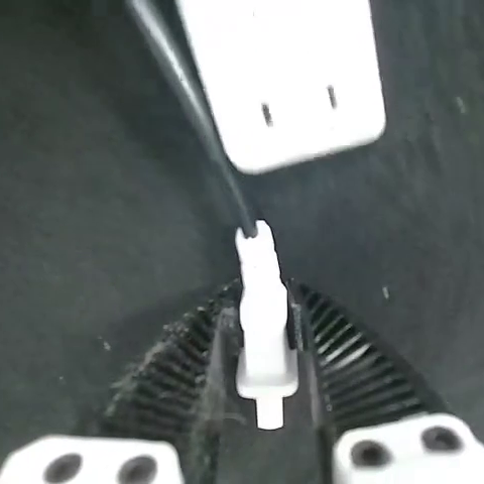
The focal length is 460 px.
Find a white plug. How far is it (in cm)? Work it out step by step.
Location: (288, 73)
Edges: (205, 88), (377, 63)
Apparent size = sqrt((377 - 205)^2 + (88 - 63)^2) = 174 px
Real size: about 3.0 cm
Distance from the camera = focal length * real size / apparent size = 460 * 3.0 / 174 = 7.9 cm
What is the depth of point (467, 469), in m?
0.071
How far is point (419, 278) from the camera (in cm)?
12.1
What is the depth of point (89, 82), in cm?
9.0
